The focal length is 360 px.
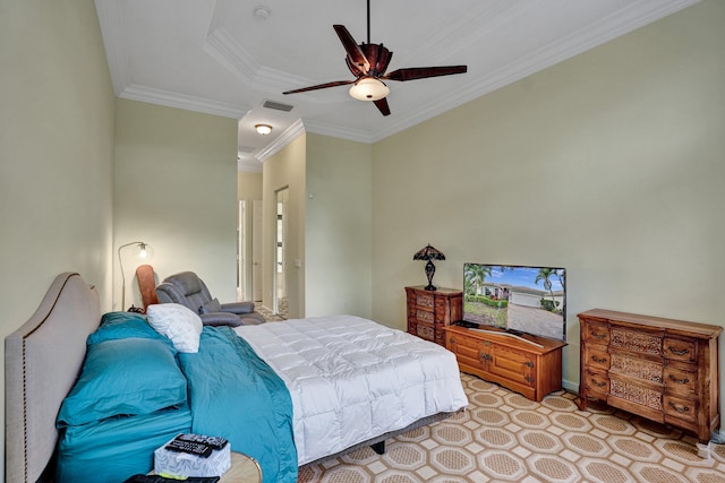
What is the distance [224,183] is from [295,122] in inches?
57.5

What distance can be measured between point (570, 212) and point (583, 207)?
120mm

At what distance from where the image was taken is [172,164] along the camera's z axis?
14.5 feet

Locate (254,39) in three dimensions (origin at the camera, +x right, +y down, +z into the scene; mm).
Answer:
(-1017, -1907, 3375)

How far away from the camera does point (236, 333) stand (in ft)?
9.68

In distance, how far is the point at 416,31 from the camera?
3256mm

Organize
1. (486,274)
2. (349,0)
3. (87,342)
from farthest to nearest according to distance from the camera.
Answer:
(486,274) > (349,0) > (87,342)

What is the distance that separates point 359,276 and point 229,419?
14.0ft

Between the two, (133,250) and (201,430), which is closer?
(201,430)

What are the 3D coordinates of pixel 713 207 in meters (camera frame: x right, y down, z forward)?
(2.44, -0.24, 2.49)

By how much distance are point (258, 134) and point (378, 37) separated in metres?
3.20

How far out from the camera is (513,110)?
3.76m

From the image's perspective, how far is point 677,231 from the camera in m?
2.65

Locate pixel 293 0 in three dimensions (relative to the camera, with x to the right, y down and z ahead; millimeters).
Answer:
(-543, -1913, 2846)

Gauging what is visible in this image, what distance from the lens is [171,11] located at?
287 centimetres

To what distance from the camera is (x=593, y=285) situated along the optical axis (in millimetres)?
3119

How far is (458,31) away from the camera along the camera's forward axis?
322 cm

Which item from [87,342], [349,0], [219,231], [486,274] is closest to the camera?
[87,342]

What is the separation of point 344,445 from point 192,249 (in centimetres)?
343

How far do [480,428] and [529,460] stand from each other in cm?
44

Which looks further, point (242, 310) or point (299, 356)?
point (242, 310)

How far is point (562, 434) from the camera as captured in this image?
2.57 meters
